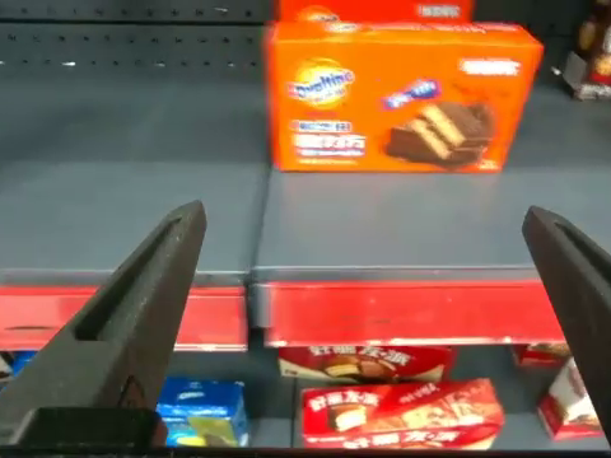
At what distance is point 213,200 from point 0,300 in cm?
13.2

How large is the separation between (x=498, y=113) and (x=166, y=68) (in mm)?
330

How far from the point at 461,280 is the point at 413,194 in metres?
0.08

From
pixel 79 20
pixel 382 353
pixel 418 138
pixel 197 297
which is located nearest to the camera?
pixel 197 297

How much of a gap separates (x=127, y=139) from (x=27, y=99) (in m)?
0.14

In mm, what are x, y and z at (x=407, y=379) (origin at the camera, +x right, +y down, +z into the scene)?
(140, 205, 561)

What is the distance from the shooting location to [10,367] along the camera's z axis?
602mm

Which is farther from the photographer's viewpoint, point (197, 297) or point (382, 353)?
point (382, 353)

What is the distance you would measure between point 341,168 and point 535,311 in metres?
0.16

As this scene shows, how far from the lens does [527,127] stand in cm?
35.9

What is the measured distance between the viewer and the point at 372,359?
54.9 cm

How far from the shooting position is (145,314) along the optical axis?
3.43 inches

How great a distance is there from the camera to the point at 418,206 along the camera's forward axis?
280 millimetres

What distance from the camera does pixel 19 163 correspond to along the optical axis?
1.112 feet

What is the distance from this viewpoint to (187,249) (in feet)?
0.36

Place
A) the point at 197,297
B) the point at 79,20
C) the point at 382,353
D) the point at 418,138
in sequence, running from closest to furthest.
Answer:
the point at 197,297, the point at 418,138, the point at 79,20, the point at 382,353

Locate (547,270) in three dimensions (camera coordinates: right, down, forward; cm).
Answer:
(6.3, 1.1, 10.5)

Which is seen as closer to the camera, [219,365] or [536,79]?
[536,79]

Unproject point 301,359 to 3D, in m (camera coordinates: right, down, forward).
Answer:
(-0.005, 0.177, 0.574)

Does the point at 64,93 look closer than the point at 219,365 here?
Yes

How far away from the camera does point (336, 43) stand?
0.814 feet

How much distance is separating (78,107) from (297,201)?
255mm

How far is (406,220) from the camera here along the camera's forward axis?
27.1 centimetres
